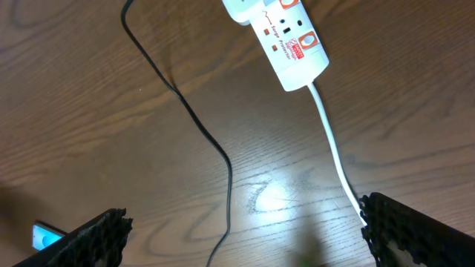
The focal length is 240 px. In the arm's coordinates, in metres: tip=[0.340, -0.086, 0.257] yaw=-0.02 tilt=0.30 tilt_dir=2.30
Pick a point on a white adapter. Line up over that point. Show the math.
White adapter: at (277, 17)
Going straight down, the gripper lands at: (274, 119)
Error right in the image ≈ 0.001 m
Error up in the image ≈ 0.132 m
Image right, in the arm's axes = (cos(yaw), sin(yaw)) = (cos(-0.02), sin(-0.02)) = (1.000, -0.020)
Image up, in the arm's axes = (-sin(yaw), cos(yaw)) = (0.020, 1.000)
Move = error right × image right + error up × image up = 0.001 × (1.000, -0.020) + 0.132 × (0.020, 1.000) = (0.004, 0.132) m
New position = tip + move = (0.340, -0.086) + (0.004, 0.132) = (0.344, 0.046) m
Distance to move = √(0.004² + 0.132²) = 0.132 m
Already lined up (within 0.02 m)? 0.132 ≥ 0.02, so no
